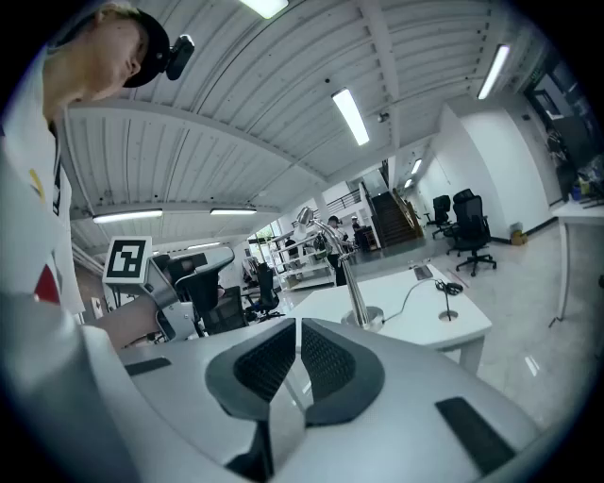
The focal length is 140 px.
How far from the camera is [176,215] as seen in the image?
104.50 inches

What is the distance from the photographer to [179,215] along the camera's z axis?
106.80 inches

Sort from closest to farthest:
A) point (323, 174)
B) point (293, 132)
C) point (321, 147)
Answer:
point (293, 132), point (321, 147), point (323, 174)

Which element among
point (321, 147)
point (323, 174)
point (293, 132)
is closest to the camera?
point (293, 132)

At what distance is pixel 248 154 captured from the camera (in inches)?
83.96

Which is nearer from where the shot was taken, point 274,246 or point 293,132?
point 293,132

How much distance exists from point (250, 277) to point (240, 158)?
3.460 m

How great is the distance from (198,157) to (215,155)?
0.269 metres

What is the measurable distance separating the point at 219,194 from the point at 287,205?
84.45 inches

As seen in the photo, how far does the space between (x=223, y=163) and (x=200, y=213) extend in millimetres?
1583

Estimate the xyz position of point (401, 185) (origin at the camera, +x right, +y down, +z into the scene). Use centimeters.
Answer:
(357.8, -211.7, 416.5)

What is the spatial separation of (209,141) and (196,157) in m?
0.339

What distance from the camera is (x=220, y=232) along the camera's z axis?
168.91 inches

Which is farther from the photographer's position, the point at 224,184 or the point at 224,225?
the point at 224,225

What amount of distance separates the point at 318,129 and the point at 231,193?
2315mm

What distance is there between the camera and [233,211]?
3.130 metres

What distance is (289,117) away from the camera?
1686 millimetres

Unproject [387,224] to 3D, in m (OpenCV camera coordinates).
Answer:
(2.973, -0.730, 4.358)

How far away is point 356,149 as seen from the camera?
288.7cm

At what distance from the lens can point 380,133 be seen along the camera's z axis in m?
2.411

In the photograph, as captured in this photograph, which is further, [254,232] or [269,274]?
[254,232]

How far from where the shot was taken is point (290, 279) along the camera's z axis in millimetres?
4595

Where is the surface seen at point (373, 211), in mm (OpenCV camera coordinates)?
(2447, -1124, 4364)
